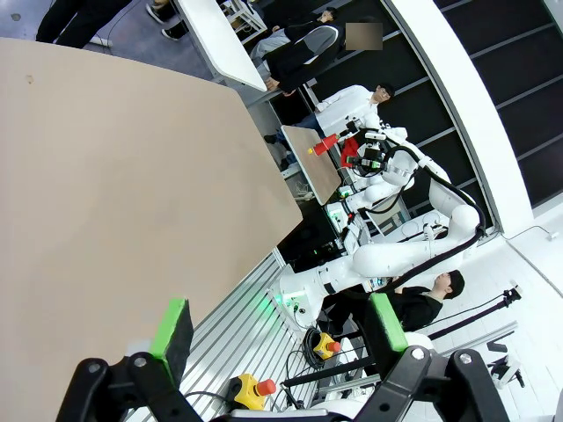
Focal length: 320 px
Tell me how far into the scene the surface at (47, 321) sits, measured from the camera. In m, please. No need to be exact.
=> 0.29 m
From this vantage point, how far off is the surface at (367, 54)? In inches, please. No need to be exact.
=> 134 in
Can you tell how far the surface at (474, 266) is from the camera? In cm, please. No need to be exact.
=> 353 cm
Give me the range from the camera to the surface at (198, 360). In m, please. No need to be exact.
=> 0.64 m
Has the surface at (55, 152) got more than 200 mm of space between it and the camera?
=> Yes
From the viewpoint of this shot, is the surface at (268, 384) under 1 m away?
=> Yes
